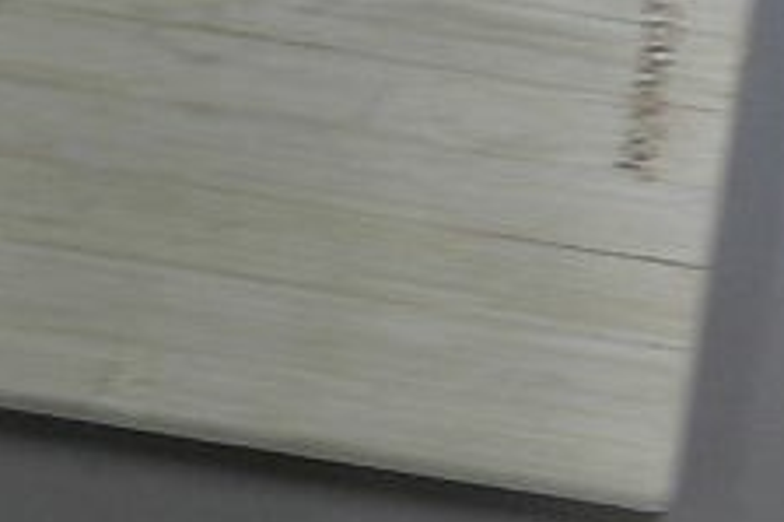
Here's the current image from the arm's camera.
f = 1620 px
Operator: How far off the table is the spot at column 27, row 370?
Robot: 16mm
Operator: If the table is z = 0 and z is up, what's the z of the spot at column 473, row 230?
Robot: 16mm
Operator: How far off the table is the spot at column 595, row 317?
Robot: 16mm
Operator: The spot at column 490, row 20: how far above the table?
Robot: 15mm
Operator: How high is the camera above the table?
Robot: 426mm
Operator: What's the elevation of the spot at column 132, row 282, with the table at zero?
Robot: 16mm
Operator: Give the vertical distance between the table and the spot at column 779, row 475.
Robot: 0mm
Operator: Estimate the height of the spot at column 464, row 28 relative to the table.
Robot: 15mm
